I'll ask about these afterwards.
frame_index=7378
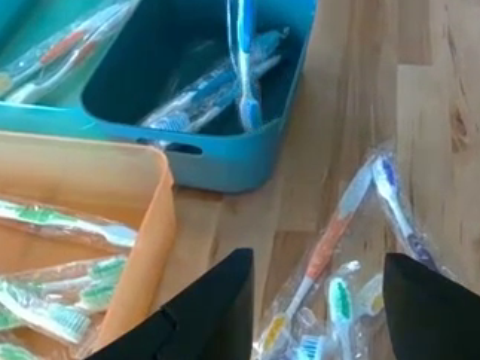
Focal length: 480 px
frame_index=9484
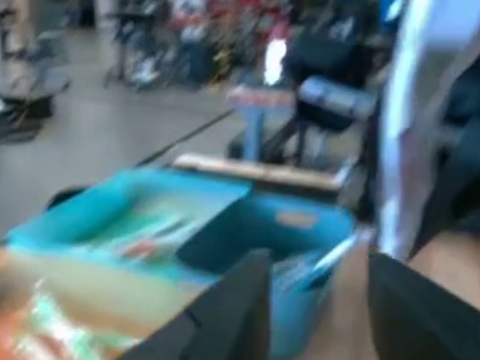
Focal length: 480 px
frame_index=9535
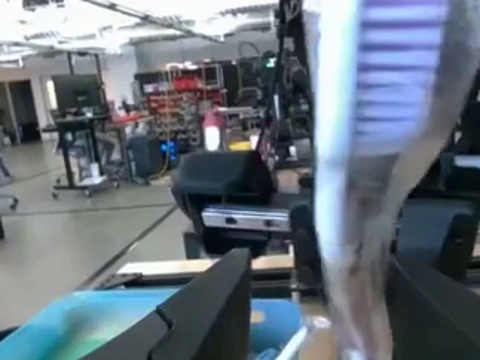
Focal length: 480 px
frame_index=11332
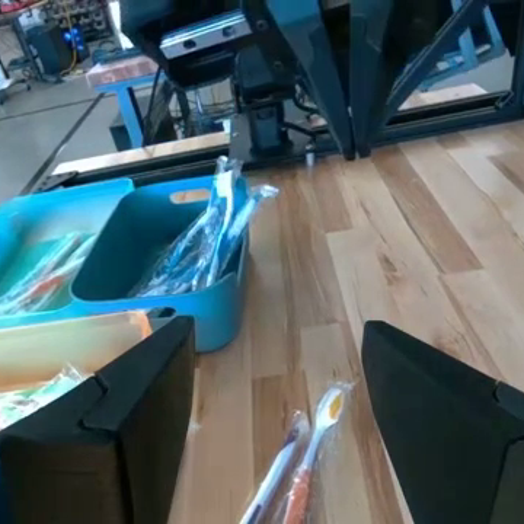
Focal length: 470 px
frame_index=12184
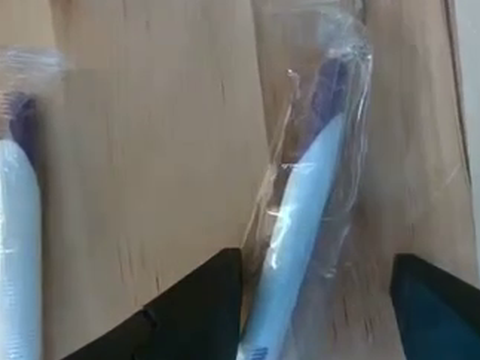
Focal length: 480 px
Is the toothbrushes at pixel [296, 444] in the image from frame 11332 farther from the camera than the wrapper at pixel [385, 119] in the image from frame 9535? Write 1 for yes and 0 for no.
1
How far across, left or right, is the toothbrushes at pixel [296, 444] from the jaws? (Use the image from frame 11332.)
3.0 centimetres right.
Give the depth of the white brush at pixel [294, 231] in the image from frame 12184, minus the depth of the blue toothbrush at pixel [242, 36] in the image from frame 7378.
-23.4 centimetres.
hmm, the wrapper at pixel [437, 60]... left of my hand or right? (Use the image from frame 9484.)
Right.
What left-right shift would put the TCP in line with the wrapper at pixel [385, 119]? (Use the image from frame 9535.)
0.6 centimetres right.
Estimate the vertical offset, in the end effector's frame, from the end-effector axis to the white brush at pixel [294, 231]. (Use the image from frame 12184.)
1.7 centimetres up.
